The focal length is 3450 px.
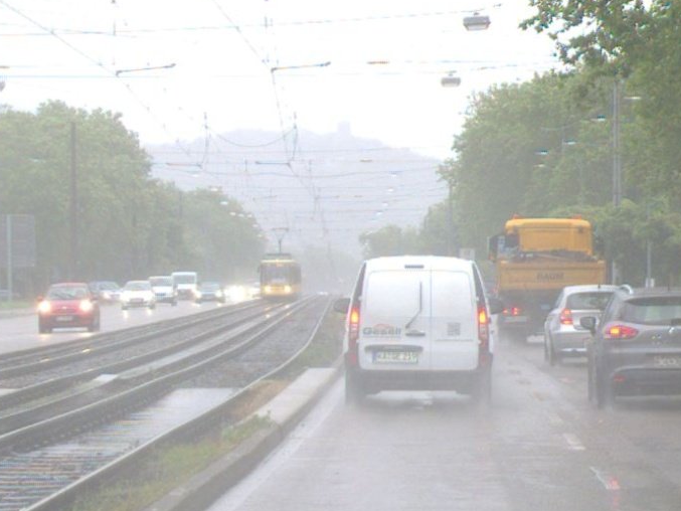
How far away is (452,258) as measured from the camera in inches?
1565

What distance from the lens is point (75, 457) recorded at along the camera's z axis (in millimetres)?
31181

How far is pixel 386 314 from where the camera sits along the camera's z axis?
39731mm

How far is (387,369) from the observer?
1562 inches

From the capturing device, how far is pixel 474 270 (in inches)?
1563
